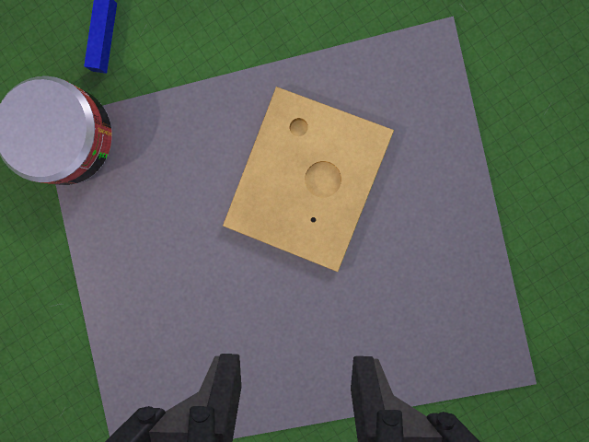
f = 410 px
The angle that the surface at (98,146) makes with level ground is 90 deg.
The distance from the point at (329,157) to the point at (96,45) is 9 inches.
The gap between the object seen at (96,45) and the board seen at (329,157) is 6 inches.
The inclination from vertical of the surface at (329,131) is 90 deg.
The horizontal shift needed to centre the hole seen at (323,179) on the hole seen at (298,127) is 2 inches.
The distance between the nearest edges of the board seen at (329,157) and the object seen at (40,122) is 5 inches.
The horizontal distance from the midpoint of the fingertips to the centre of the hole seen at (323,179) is 3 inches.
